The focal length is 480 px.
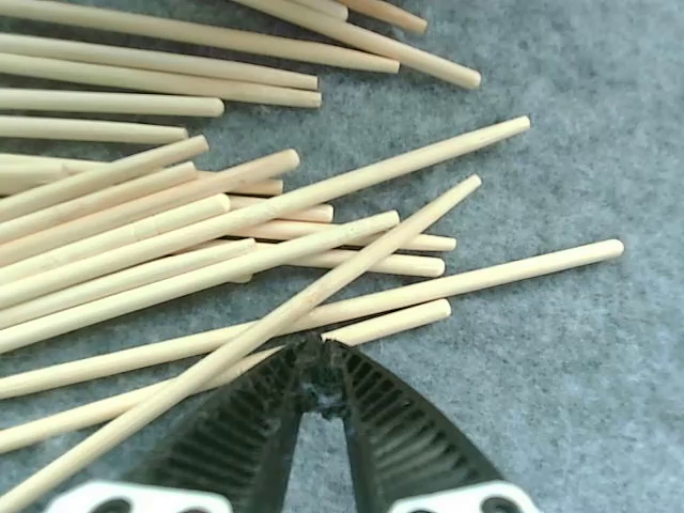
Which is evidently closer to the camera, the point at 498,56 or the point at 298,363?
the point at 298,363

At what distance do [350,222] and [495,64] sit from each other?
0.07 m

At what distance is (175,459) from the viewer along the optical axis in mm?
83

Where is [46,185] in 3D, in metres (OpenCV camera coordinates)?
(-0.082, -0.019, 0.129)

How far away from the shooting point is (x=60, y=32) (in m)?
0.15

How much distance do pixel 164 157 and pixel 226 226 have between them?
2.5 cm

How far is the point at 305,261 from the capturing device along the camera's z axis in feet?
0.45

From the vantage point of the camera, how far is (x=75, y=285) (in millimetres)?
127

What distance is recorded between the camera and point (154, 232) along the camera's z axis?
0.423ft

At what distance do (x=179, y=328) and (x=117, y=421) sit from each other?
0.03 metres

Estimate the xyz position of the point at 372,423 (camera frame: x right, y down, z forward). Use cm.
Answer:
(0.3, 3.2, 9.3)

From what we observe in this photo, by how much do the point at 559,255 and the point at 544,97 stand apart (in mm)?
53

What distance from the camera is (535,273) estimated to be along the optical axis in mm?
144

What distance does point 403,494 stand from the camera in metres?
0.08

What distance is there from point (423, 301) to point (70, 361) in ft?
0.33

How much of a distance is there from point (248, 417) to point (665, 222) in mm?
141

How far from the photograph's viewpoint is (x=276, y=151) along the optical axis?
0.480 feet

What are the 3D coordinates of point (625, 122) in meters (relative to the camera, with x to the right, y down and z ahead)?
(0.089, -0.044, 0.159)

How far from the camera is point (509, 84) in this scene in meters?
0.16
